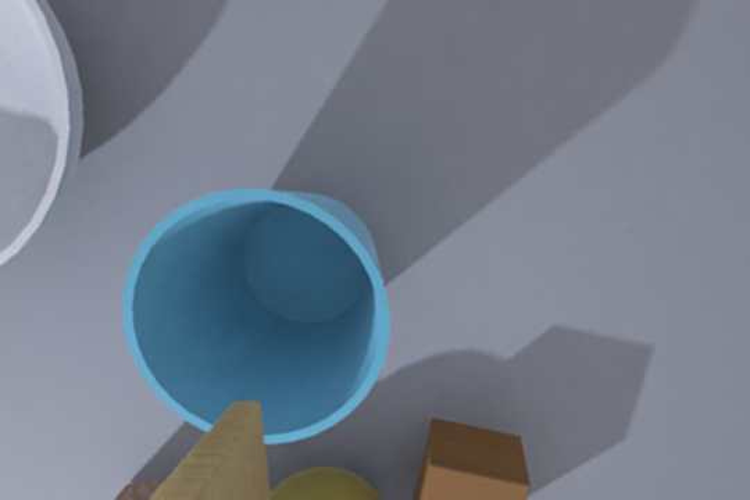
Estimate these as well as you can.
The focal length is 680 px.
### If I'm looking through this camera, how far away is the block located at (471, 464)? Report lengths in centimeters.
26.5

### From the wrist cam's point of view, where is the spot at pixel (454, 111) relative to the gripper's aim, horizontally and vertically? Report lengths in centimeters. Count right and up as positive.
(-1.9, +4.0)

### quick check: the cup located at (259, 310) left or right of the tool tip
left

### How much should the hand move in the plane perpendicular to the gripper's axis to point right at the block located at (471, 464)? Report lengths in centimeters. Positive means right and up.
(-1.1, -9.2)

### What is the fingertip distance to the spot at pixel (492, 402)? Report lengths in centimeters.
19.3

